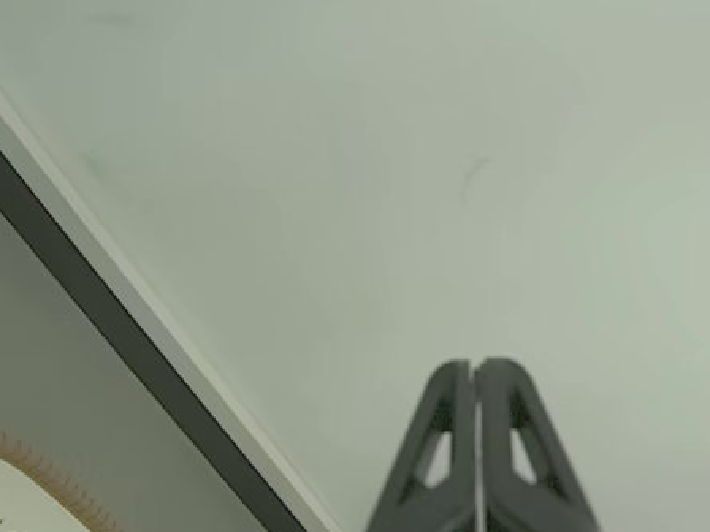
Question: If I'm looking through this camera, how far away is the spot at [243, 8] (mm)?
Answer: About 557 mm

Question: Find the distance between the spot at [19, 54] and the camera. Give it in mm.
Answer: About 617 mm

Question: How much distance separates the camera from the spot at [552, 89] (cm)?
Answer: About 53.0 cm

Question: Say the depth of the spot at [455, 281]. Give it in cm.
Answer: About 61.9 cm

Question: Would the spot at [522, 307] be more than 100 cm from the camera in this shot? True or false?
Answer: False

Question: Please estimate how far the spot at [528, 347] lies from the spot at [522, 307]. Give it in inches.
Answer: About 1.5 in

